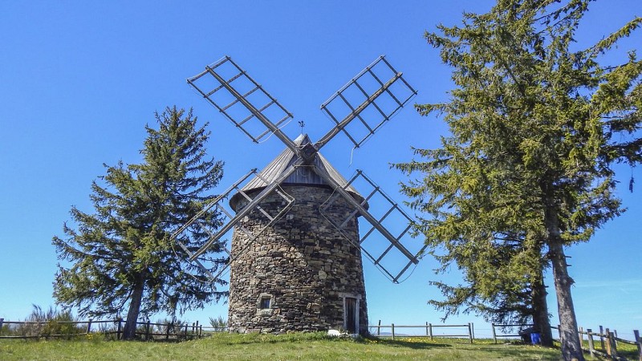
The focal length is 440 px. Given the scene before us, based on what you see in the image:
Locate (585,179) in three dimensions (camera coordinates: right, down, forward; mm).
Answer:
(6938, -32, 11430)

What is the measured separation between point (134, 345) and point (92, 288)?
13.4 feet

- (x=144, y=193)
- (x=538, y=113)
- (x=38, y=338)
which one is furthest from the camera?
(x=144, y=193)

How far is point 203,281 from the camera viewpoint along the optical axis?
18844 mm

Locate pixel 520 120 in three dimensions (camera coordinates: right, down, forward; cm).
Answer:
(492, -148, 1075)

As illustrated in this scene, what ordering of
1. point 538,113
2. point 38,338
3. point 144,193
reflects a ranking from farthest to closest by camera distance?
point 144,193, point 38,338, point 538,113

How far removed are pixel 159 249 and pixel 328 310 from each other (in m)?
7.25

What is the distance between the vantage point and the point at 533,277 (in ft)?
48.1

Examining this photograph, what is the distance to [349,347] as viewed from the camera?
1385cm

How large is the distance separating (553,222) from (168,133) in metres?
16.7

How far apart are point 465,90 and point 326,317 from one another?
30.7ft

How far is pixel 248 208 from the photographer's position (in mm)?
17188

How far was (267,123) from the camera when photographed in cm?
1702

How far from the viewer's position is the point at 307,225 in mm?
17094

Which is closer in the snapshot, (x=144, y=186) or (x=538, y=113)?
(x=538, y=113)

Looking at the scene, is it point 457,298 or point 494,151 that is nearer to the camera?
point 494,151

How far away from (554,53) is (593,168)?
2.98m

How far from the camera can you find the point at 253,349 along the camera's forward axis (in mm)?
13430

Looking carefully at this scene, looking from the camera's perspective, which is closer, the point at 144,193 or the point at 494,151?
the point at 494,151

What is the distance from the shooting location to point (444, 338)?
21672mm

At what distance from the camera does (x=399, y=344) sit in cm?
1606

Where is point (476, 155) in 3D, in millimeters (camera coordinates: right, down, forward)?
(3933, -640, 11031)

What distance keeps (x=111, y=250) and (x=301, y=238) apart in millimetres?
7955
